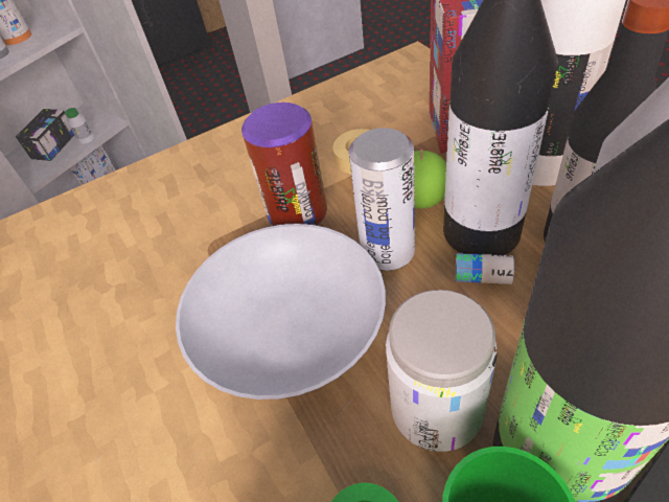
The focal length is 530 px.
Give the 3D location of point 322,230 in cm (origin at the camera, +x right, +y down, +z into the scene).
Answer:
(-1.1, -1.9, 50.7)

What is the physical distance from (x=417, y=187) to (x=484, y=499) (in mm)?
286

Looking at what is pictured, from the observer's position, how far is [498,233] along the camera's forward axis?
486 millimetres

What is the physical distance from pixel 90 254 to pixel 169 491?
288 mm

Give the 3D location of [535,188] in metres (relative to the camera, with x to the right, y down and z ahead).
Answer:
(0.213, -0.066, 0.567)

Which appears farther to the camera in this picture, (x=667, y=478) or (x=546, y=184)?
(x=546, y=184)

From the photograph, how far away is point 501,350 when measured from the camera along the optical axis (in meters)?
0.448

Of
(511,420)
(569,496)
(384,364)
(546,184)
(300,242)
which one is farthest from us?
(546,184)

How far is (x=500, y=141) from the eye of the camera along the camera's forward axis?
40.8 centimetres

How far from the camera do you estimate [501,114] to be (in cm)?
39.0

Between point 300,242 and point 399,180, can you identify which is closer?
point 399,180

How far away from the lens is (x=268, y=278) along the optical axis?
518 mm

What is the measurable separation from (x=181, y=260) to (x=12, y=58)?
3.258 ft

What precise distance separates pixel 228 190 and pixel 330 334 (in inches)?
9.51

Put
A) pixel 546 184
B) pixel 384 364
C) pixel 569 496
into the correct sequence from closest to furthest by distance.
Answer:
pixel 569 496
pixel 384 364
pixel 546 184

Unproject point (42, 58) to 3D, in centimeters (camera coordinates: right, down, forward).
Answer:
(-78.8, -52.0, 144.1)

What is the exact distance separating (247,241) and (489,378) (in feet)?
0.883

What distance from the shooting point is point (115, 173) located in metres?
0.673

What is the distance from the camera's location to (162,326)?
507mm

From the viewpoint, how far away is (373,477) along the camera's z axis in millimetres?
393

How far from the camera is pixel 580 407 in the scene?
25.1 centimetres

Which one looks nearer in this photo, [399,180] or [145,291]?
[399,180]

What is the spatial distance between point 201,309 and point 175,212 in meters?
0.172
